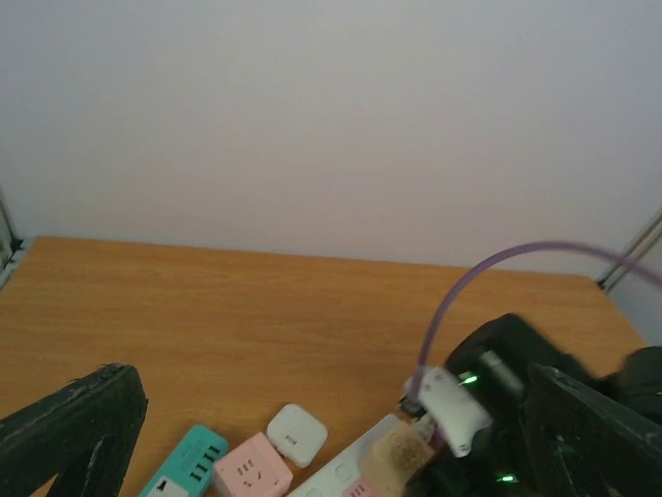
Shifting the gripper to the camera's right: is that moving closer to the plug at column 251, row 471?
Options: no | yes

no

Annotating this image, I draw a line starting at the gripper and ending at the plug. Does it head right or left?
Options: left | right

left

